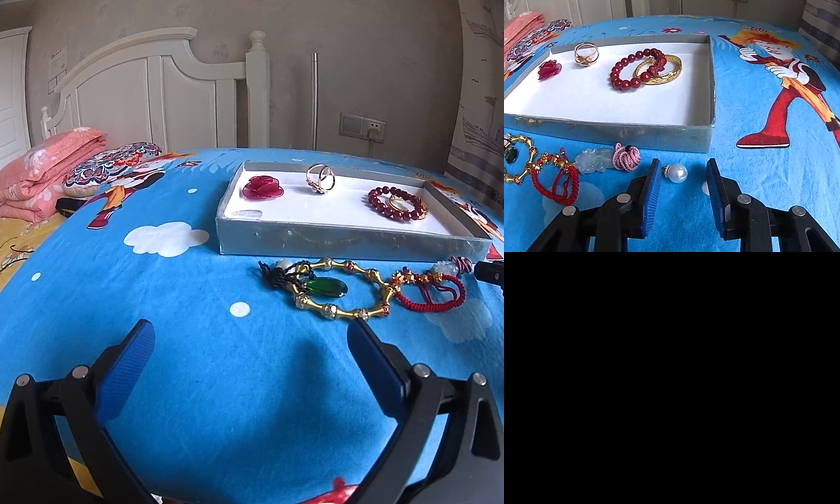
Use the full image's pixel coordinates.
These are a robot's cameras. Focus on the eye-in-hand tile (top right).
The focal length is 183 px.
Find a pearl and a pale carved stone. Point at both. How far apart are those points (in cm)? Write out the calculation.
Pearl: at (678, 173), depth: about 11.9 cm
Pale carved stone: at (594, 161), depth: about 12.4 cm
Offset in the image plane: about 6.4 cm
Depth offset = 12.4 - 11.9 = 0.5 cm
Distance = sqrt(offset in the image plane^2 + depth offset^2) = sqrt(6.4^2 + 0.5^2) = 6.4 cm
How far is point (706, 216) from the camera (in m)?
0.11
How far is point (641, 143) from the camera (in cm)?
13.7
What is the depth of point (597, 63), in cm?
24.5
